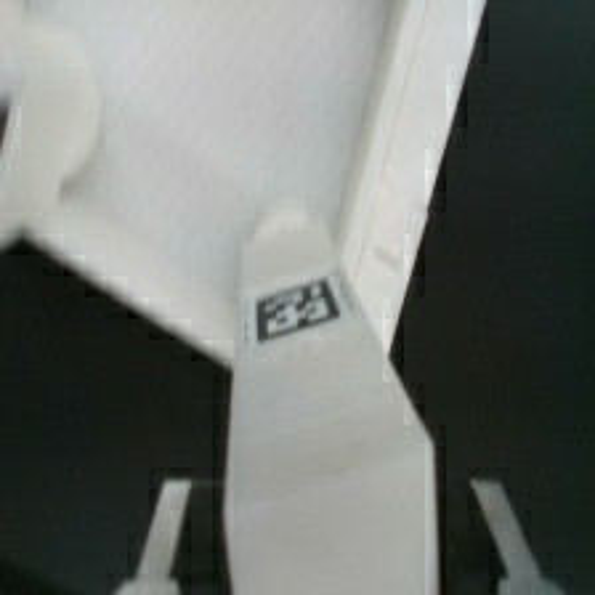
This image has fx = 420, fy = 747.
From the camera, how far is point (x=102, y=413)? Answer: 8.0 in.
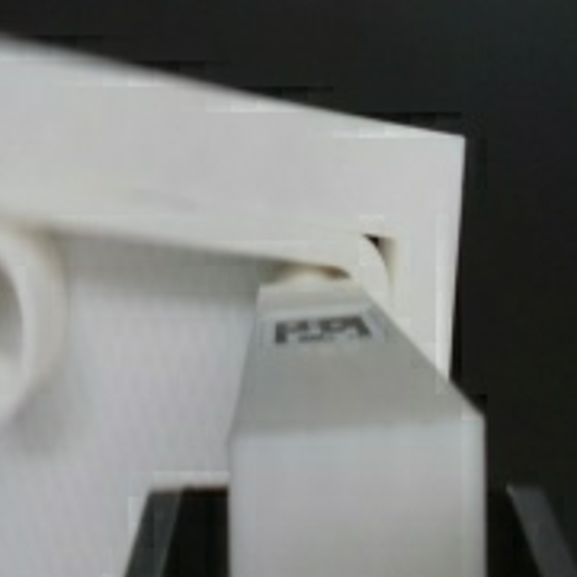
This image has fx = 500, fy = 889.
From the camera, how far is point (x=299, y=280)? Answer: 6.6 in.
